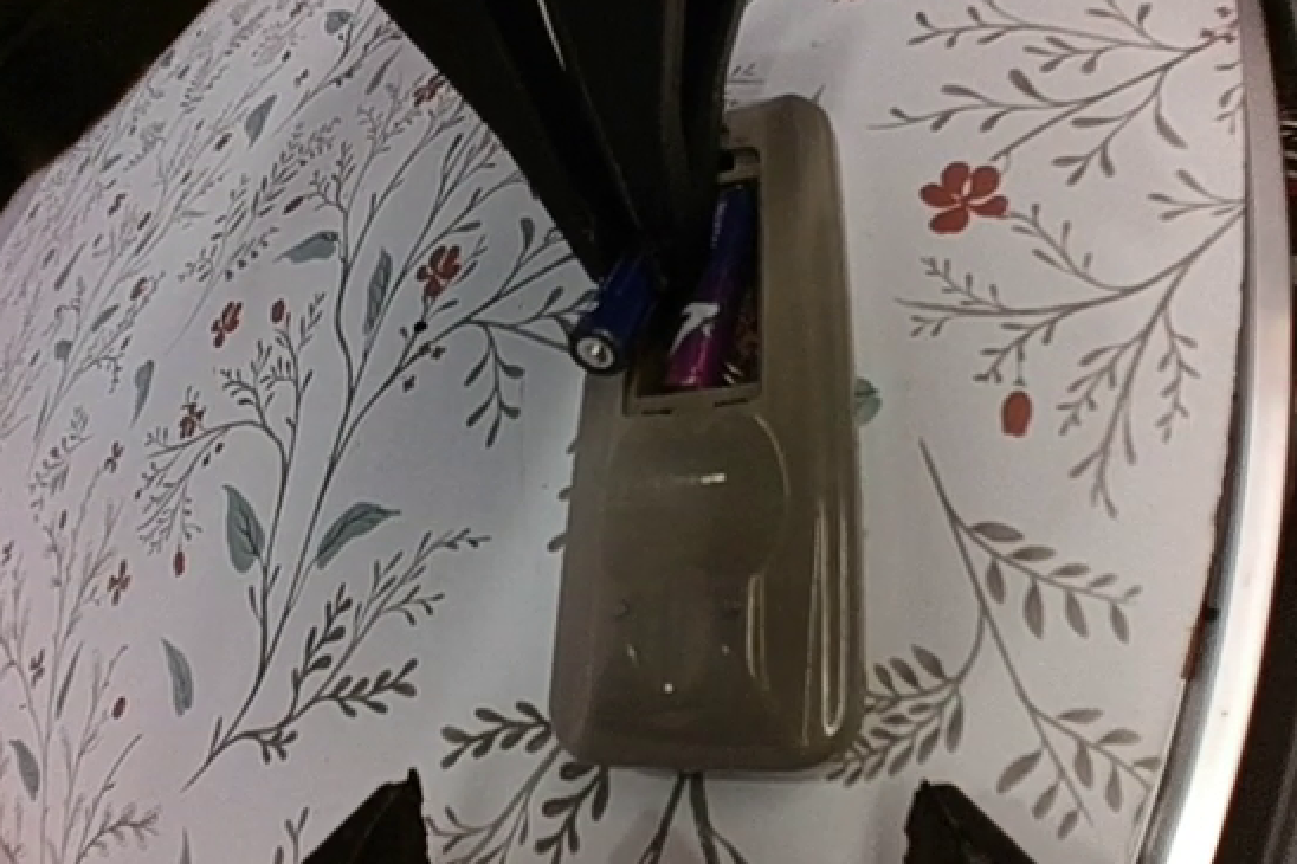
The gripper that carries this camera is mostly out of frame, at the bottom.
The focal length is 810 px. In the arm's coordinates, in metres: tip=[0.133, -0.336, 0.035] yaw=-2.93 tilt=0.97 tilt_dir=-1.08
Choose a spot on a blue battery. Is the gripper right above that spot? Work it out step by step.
Blue battery: pixel (604, 339)
Where the gripper would land: (740, 820)
Offset right in the image ≈ -0.007 m
Offset up in the image ≈ 0.070 m
Image right, in the arm's axes = (cos(yaw), sin(yaw)) = (cos(-2.93), sin(-2.93)) = (-0.978, -0.210)
Image up, in the arm's axes = (-sin(yaw), cos(yaw)) = (0.210, -0.978)
Move = offset right * image right + offset up * image up = -0.007 * (-0.978, -0.210) + 0.070 * (0.210, -0.978) = (0.022, -0.067) m
New position = tip + move = (0.133, -0.336) + (0.022, -0.067) = (0.155, -0.403) m
Length of the move = sqrt(0.022^2 + (-0.067)^2) = 0.071 m
Lined up (within 0.02 m)? 0.071 >= 0.02, so no
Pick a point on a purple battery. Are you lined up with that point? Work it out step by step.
Purple battery: pixel (704, 334)
Where the gripper would land: (740, 820)
Offset right in the image ≈ 0.004 m
Offset up in the image ≈ 0.077 m
Image right, in the arm's axes = (cos(yaw), sin(yaw)) = (cos(-2.93), sin(-2.93)) = (-0.978, -0.210)
Image up, in the arm's axes = (-sin(yaw), cos(yaw)) = (0.210, -0.978)
Move = offset right * image right + offset up * image up = 0.004 * (-0.978, -0.210) + 0.077 * (0.210, -0.978) = (0.012, -0.076) m
New position = tip + move = (0.133, -0.336) + (0.012, -0.076) = (0.145, -0.412) m
Length of the move = sqrt(0.012^2 + (-0.076)^2) = 0.077 m
Lined up (within 0.02 m)? 0.077 >= 0.02, so no
